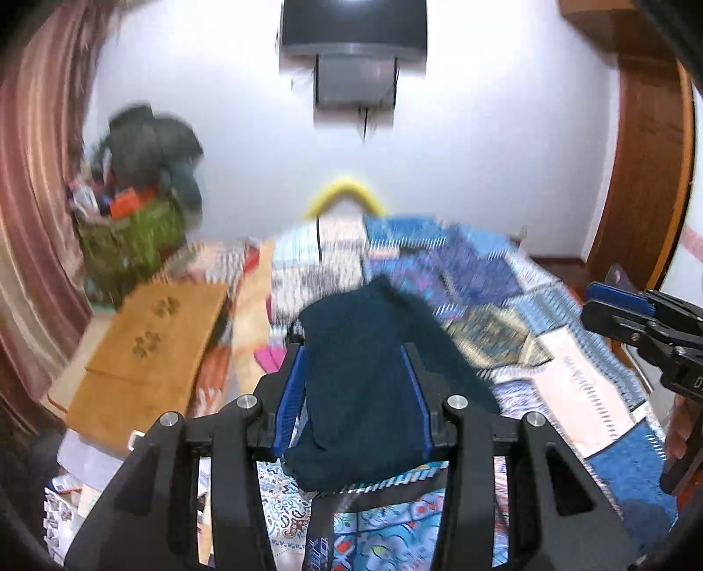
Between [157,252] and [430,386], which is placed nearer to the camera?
[430,386]

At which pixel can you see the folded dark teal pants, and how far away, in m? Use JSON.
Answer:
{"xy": [364, 374], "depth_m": 0.323}

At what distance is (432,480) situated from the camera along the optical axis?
225 mm

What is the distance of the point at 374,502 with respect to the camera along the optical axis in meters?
0.23

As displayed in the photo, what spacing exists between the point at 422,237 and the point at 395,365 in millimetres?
514

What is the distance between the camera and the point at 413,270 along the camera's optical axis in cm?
67.5

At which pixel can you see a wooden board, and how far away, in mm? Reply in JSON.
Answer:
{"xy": [145, 343], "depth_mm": 468}

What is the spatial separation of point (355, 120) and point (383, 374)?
4.257 feet

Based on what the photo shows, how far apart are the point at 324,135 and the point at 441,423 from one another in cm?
143.1

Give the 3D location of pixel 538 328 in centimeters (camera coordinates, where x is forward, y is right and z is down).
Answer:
(48.3, 40.5, 9.9)

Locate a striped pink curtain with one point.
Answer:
[31, 229]

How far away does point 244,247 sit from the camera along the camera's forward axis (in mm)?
894

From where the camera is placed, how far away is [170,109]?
102.3cm

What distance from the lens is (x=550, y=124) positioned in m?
1.18

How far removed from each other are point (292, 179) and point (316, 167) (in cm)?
14.4

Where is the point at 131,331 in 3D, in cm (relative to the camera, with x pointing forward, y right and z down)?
(48.8, -53.9, 11.8)

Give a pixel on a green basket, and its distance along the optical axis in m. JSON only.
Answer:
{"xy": [128, 245], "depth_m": 0.976}

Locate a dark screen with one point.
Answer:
(353, 26)

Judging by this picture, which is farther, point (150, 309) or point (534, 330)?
point (150, 309)

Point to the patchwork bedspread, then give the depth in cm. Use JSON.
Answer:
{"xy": [571, 359], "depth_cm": 38.1}

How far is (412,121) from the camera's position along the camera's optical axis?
3.997 ft

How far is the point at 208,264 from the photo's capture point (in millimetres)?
798
